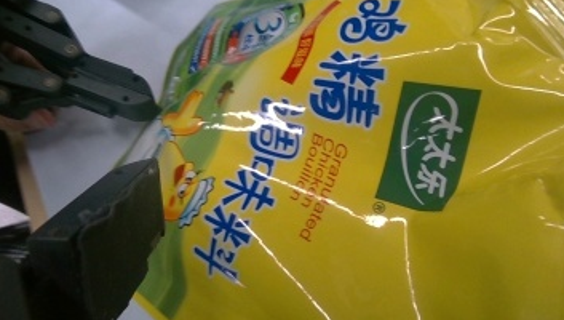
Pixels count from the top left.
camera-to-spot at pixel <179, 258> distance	4 inches.
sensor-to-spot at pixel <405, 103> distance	4 inches.
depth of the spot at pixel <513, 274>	3 inches.
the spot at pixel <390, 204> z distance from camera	4 inches.
